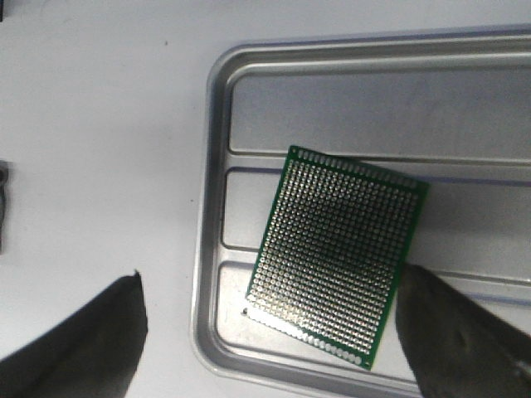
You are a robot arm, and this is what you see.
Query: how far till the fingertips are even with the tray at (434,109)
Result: The approach depth from the fingertips to the tray is about 7.1 centimetres.
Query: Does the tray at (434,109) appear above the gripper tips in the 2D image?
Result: Yes.
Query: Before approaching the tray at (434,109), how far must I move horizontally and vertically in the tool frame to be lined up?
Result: The in-plane displacement from the gripper axis to the tray at (434,109) amounts to 6.6 centimetres to the right and 4.2 centimetres up.
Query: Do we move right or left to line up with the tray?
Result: With respect to the fingers, the tray is located on the right.
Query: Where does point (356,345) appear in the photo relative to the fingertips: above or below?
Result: Point (356,345) appears below the fingertips in the photo.
